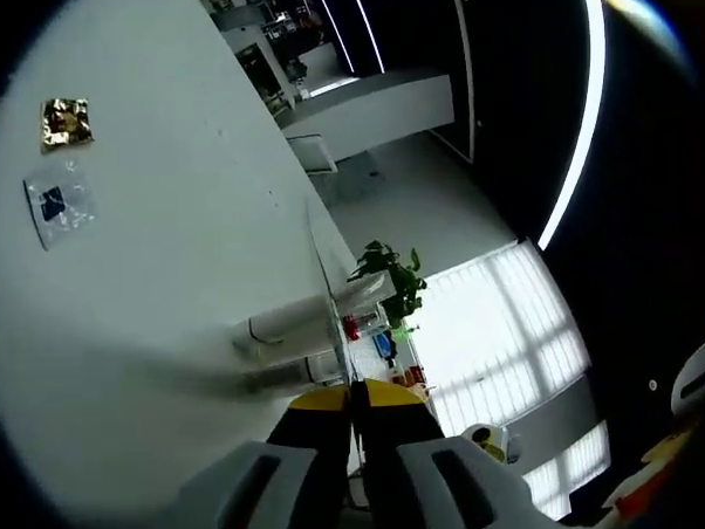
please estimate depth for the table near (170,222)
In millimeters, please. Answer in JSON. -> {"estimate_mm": 210}
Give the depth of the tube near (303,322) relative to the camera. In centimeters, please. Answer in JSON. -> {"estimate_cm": 24}
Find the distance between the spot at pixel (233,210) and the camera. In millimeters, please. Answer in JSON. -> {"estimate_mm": 362}
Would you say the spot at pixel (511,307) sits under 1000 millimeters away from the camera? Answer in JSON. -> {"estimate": false}
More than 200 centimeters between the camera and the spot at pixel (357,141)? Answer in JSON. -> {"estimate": true}
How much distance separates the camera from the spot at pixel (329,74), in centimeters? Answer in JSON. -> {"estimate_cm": 425}
